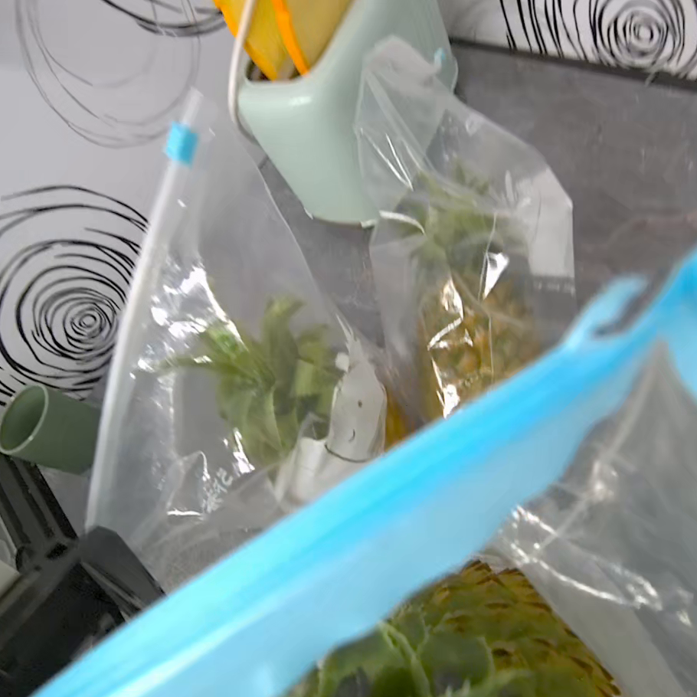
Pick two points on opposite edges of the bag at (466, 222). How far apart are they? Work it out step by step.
Real span ≈ 14.3 cm
Edge pixels: (373, 233), (570, 211)
Span in pixels = √((570 - 373)² + (233 - 211)²) = 198 px
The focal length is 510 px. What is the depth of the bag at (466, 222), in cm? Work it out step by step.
Depth = focal length · real span / span in pixels = 510 · 14.3 / 198 = 36.8 cm
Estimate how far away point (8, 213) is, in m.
0.582
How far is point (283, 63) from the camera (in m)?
0.463
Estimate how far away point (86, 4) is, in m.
0.549
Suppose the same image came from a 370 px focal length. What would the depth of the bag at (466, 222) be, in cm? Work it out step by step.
Depth = focal length · real span / span in pixels = 370 · 14.3 / 198 = 26.7 cm
